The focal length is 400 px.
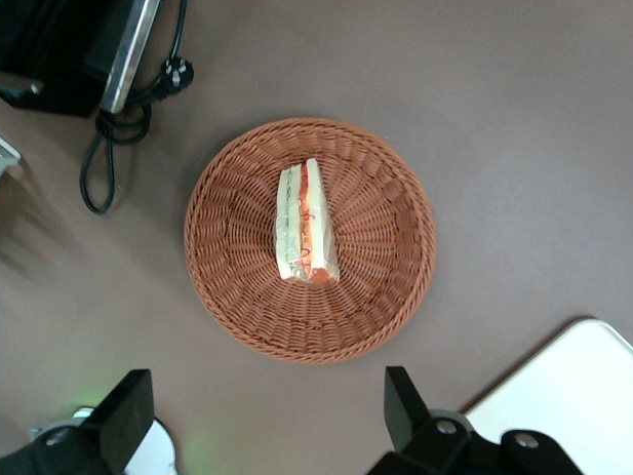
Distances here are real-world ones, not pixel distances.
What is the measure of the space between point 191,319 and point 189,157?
0.727 ft

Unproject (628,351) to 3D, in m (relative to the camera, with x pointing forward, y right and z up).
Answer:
(0.501, 0.399, -0.146)

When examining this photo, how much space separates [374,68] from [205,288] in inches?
13.09

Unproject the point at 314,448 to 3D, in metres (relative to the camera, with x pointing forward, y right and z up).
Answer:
(0.577, -0.003, -0.310)

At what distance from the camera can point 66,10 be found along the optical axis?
14.62 inches

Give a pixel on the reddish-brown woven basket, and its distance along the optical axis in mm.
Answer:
[384, 246], 494 mm

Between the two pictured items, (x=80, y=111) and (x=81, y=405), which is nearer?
(x=80, y=111)

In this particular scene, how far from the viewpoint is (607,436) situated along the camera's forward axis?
52.5 centimetres

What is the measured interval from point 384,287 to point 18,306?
1.718 feet

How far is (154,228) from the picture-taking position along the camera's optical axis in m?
0.53

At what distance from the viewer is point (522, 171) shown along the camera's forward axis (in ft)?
1.56

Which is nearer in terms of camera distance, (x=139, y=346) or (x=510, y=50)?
(x=510, y=50)

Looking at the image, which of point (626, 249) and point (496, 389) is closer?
point (626, 249)

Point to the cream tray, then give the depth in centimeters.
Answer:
[574,401], 52.0 centimeters

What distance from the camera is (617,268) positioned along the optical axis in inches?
19.10

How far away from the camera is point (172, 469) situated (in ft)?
1.96

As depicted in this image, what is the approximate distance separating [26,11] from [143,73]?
5.68 inches

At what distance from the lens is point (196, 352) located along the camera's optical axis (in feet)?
1.85

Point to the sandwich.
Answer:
(306,223)

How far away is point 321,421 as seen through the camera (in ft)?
1.86
